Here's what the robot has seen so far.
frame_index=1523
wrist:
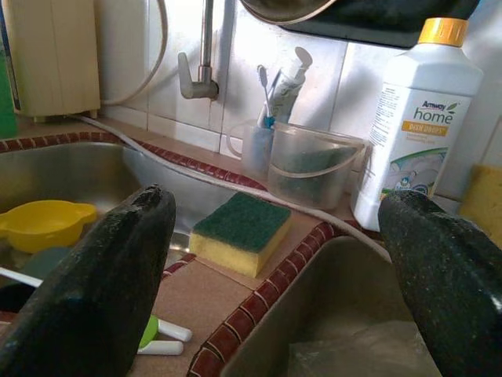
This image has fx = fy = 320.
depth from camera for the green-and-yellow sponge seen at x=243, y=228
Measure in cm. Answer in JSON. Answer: {"value_cm": 28.4}
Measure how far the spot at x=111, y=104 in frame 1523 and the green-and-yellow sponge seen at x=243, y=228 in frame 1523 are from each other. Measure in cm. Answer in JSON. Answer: {"value_cm": 54.1}
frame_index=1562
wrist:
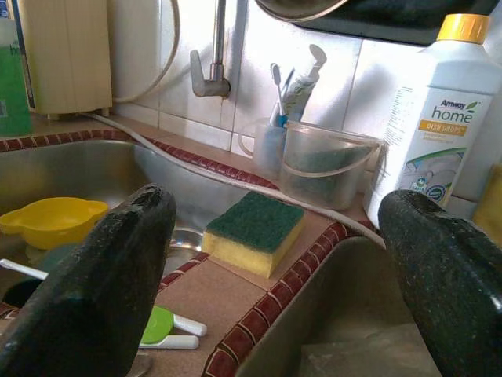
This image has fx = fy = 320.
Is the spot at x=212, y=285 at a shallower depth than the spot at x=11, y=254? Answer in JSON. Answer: {"value": true}
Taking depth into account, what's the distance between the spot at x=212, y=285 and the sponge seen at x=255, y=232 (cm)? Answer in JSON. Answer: {"value_cm": 6.0}
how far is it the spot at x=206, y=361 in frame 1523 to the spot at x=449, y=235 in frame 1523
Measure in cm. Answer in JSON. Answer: {"value_cm": 16.5}
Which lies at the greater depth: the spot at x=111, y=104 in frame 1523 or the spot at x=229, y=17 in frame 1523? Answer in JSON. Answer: {"value": "spot at x=111, y=104 in frame 1523"}
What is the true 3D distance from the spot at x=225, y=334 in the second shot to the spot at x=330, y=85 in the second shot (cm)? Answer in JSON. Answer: {"value_cm": 36.2}
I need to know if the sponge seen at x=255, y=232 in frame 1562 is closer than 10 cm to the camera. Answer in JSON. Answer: {"value": false}
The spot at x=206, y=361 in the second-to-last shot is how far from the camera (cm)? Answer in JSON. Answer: {"value_cm": 18.6}
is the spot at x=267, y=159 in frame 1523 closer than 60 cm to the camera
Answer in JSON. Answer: {"value": true}
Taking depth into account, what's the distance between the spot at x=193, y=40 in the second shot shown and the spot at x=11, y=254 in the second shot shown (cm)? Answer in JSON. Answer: {"value_cm": 43.9}
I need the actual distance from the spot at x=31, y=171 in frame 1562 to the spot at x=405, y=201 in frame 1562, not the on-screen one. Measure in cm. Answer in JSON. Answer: {"value_cm": 57.4}
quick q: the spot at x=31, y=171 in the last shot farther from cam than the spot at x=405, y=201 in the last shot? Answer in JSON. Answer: {"value": true}
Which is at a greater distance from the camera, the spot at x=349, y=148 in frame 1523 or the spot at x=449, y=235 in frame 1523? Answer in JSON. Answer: {"value": "spot at x=349, y=148 in frame 1523"}
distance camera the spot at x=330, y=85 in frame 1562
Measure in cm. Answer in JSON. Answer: {"value_cm": 44.4}
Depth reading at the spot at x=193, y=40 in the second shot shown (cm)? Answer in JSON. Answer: {"value_cm": 55.6}
